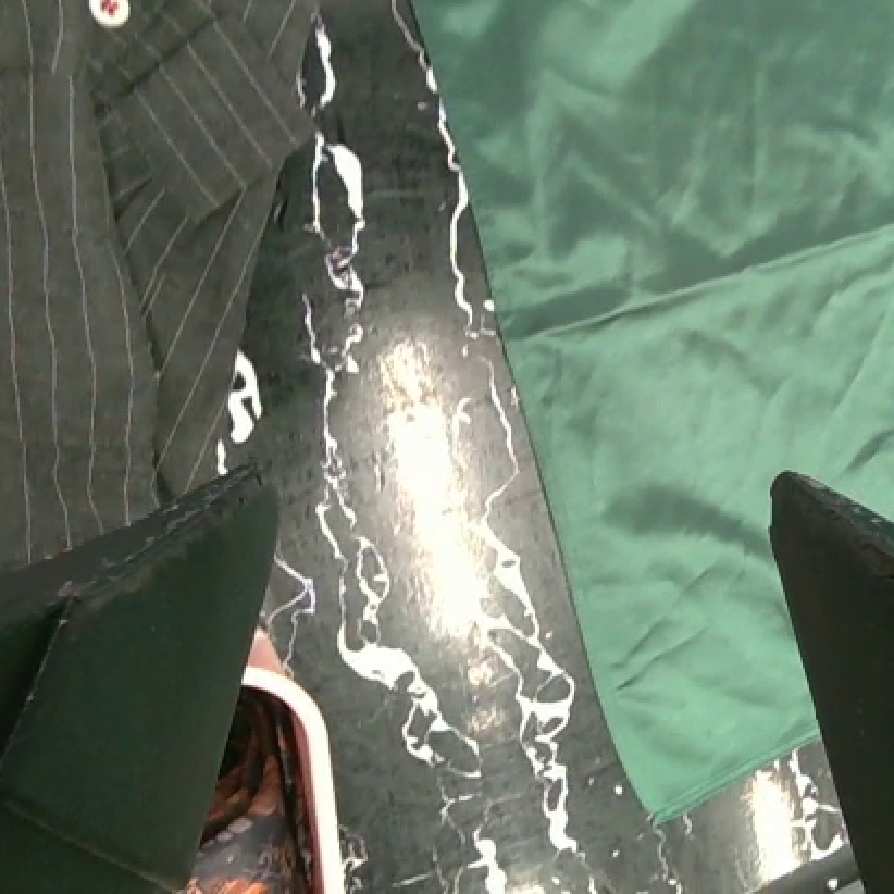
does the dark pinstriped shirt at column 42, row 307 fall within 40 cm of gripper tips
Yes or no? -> yes
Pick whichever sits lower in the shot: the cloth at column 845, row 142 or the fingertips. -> the fingertips
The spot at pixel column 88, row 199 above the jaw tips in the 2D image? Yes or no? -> yes
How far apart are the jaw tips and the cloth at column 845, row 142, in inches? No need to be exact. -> 12 in
